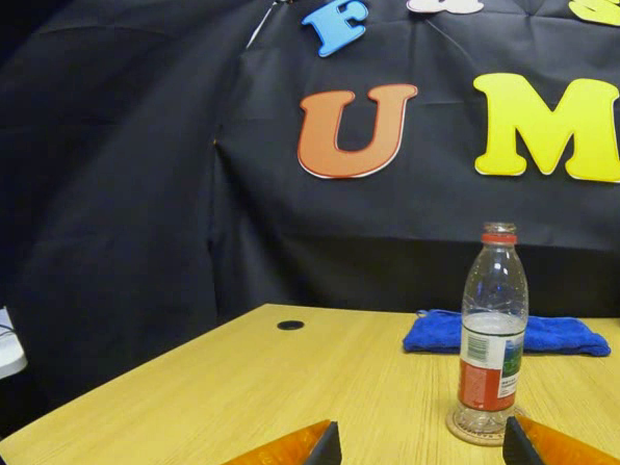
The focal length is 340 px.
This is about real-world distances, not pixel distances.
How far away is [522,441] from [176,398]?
14.47 inches

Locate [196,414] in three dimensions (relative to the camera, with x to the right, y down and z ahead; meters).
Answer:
(-0.141, 0.202, 0.290)

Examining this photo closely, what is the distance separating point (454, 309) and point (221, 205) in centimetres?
61.9

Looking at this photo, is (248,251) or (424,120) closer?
(424,120)

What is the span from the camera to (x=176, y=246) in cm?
76.1

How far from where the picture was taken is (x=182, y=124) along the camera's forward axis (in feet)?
2.565

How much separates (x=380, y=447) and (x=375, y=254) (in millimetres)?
484

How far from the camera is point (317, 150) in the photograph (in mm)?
747

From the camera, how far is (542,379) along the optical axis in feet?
0.931

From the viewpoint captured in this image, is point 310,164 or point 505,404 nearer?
point 505,404

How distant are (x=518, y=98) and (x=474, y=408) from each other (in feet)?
2.254

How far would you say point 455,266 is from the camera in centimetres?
59.2

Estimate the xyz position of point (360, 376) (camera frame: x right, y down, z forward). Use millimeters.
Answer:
(53, 199, 368)

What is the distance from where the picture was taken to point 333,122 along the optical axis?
744 mm

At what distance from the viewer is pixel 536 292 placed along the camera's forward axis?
509 mm

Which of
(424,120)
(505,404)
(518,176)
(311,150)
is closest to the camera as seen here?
(505,404)

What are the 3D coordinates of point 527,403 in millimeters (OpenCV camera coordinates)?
(215, 201, 241)

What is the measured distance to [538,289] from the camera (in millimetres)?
507

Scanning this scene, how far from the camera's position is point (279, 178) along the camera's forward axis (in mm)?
772

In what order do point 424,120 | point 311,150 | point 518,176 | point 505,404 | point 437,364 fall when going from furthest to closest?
point 311,150, point 424,120, point 518,176, point 437,364, point 505,404

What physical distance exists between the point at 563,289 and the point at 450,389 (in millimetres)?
386

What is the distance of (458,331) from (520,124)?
499mm

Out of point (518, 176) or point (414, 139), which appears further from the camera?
point (414, 139)
